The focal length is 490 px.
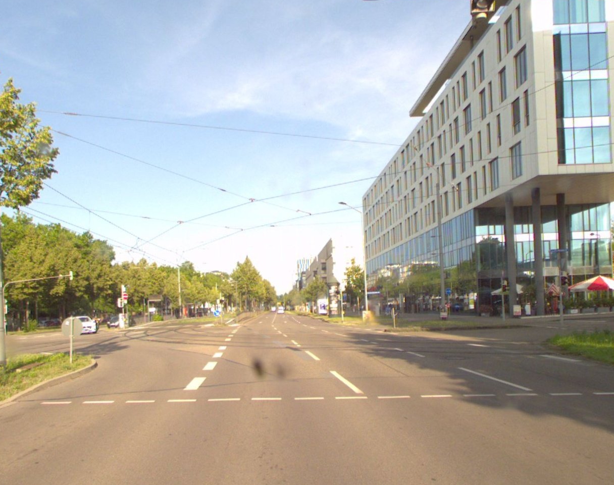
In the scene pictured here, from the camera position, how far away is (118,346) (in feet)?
68.2

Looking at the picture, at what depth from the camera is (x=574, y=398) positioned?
25.4 ft

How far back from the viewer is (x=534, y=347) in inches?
617

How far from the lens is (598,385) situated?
883 centimetres

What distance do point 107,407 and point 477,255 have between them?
47.3m

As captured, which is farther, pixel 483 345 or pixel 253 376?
pixel 483 345

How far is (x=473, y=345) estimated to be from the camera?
16588 millimetres

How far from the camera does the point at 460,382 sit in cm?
934

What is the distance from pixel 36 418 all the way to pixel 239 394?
317cm

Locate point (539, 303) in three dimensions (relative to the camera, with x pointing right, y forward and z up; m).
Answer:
(19.17, 41.88, -5.16)

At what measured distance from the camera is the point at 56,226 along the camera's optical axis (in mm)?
77787

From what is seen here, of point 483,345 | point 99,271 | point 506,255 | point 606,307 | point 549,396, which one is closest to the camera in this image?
point 549,396

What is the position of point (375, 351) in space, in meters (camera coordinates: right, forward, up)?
(2.12, 15.22, -3.40)

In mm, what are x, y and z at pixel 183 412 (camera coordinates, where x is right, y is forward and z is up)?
(-1808, 6770, -2434)

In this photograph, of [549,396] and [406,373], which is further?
[406,373]

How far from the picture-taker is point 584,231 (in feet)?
167

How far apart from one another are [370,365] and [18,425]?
7.92 metres

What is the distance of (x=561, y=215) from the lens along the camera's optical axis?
45499mm

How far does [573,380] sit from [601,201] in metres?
48.6

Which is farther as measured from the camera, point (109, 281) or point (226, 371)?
point (109, 281)

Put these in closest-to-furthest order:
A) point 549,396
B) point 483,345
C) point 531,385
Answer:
point 549,396, point 531,385, point 483,345

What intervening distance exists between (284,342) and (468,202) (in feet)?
124

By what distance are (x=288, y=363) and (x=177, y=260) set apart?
33171mm
